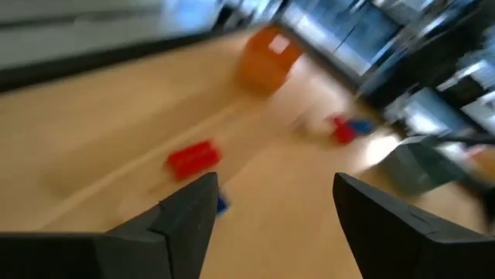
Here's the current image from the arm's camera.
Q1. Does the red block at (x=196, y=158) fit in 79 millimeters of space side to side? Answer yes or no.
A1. yes

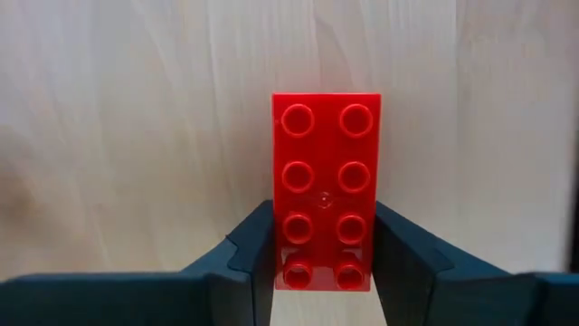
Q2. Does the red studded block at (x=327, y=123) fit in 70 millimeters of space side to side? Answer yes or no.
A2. yes

